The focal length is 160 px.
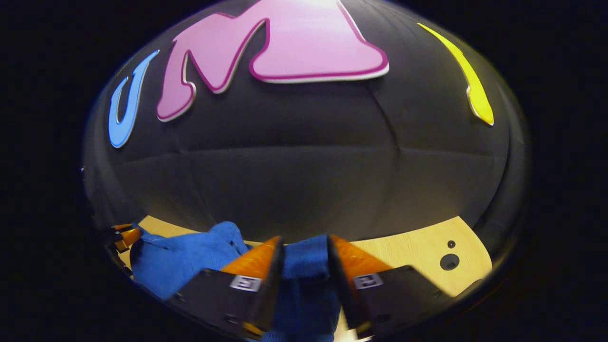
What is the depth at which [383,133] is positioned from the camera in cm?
16.0

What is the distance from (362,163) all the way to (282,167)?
0.10m

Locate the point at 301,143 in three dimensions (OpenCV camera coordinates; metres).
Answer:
(-0.004, -0.042, 0.176)

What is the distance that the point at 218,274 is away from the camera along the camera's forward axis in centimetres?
6.1

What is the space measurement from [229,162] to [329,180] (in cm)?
14.2

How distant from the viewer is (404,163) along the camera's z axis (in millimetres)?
178

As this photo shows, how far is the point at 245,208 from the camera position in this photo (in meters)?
0.24

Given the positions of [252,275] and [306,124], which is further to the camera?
[306,124]

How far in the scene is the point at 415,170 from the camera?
7.20 inches

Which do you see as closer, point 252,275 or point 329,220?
point 252,275

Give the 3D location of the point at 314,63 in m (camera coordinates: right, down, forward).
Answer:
(0.010, -0.137, 0.122)

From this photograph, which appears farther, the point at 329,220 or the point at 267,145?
the point at 329,220

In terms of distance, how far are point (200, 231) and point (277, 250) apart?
0.33 metres

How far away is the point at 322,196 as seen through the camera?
0.710 feet

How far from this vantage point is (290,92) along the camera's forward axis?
14.4 centimetres

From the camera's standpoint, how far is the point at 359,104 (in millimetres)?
145

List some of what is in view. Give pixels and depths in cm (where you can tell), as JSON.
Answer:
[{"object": "garment", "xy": [190, 261]}, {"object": "light wooden table", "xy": [408, 256], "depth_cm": 20.7}]
